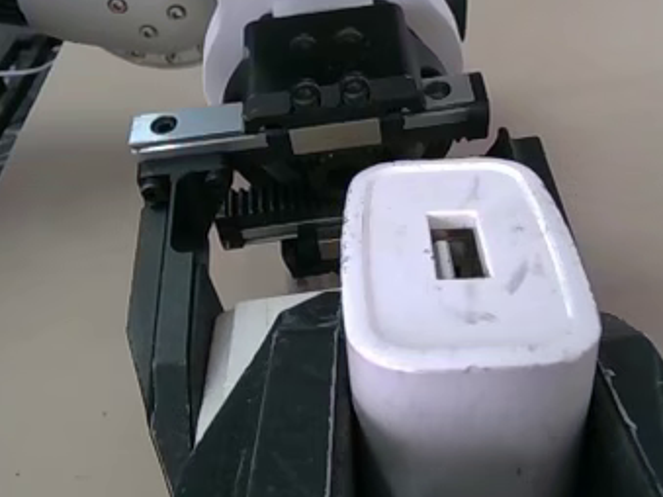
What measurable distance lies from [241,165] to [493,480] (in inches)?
3.95

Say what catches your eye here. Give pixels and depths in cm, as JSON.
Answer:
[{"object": "white charger", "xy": [466, 347], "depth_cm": 6.5}]

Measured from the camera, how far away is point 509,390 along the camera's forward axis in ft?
0.21

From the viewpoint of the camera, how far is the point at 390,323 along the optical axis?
6.9 cm

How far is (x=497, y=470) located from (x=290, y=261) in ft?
0.34

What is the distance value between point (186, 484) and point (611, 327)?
4.6 centimetres

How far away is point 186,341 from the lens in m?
0.13

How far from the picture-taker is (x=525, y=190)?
8.8 centimetres

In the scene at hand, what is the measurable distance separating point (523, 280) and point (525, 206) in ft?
0.05

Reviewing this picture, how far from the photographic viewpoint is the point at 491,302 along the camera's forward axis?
0.07 metres

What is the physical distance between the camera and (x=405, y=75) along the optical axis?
14.6cm

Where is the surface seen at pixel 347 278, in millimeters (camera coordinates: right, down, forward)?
(2, 3, 76)

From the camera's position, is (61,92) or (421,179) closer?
(421,179)

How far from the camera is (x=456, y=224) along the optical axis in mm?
85

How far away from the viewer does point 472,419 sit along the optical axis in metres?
0.07

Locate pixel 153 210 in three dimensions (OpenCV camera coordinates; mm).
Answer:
(-34, -8, 154)

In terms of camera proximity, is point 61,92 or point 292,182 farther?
point 61,92

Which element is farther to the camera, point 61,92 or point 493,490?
point 61,92
